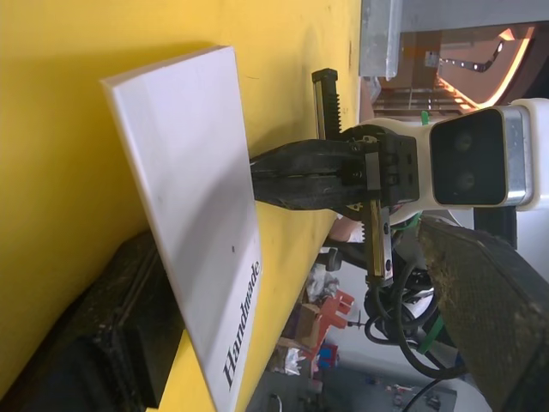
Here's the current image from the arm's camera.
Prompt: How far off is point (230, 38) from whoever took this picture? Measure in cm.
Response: That's 10.4 centimeters.

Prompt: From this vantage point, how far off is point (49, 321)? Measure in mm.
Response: About 60 millimeters.

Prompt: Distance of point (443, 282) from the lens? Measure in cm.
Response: Point (443, 282) sits about 8.6 centimeters away.

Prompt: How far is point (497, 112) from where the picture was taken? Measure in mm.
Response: The camera is 132 millimeters from point (497, 112).

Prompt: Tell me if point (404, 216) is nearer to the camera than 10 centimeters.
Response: No

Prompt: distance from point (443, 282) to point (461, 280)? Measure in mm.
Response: roughly 10 millimeters

